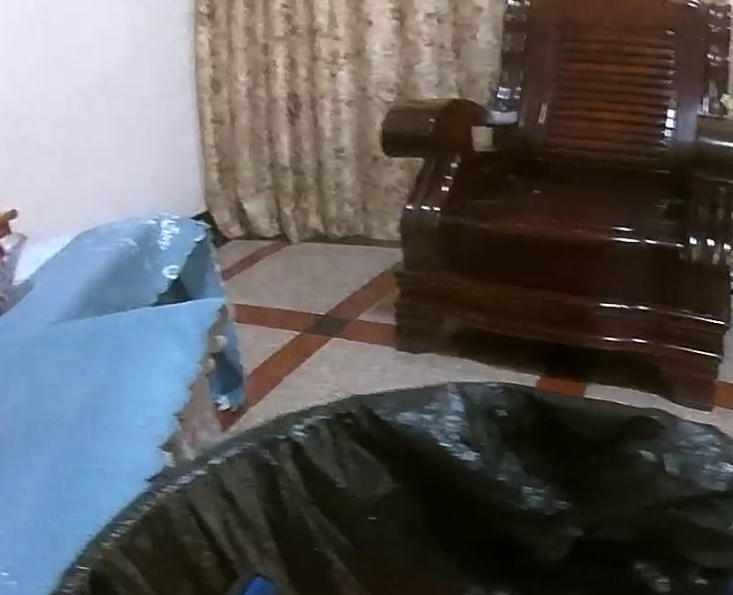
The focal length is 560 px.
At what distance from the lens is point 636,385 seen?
1175 millimetres

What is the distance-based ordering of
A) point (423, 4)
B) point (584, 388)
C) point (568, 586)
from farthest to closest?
point (423, 4) > point (584, 388) > point (568, 586)

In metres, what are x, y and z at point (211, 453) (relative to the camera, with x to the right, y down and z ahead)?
(-0.091, 0.084, 0.305)

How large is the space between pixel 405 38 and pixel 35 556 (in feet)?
6.931

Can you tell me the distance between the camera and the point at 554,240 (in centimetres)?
114.6

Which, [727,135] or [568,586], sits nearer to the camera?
[568,586]

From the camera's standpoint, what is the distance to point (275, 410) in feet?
4.266

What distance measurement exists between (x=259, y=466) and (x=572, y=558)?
181 mm

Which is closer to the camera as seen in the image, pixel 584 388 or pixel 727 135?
pixel 727 135

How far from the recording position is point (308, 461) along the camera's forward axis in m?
0.309

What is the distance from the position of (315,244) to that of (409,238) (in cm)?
116.4

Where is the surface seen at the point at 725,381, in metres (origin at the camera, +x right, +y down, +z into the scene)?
(0.854, 0.176, 1.136)

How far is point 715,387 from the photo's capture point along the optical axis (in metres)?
1.031

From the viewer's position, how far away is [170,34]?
235.8 cm

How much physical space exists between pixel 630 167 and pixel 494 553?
1479 millimetres

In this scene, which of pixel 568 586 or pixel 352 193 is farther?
pixel 352 193

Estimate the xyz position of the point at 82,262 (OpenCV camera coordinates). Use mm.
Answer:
(-511, -85, 912)

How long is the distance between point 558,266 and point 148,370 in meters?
0.929

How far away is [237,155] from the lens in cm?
258.5

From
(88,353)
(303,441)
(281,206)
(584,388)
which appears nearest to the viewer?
(303,441)

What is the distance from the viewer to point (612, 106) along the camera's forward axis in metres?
1.505

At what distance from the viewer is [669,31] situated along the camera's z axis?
1377mm

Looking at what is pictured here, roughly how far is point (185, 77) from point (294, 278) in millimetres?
1273
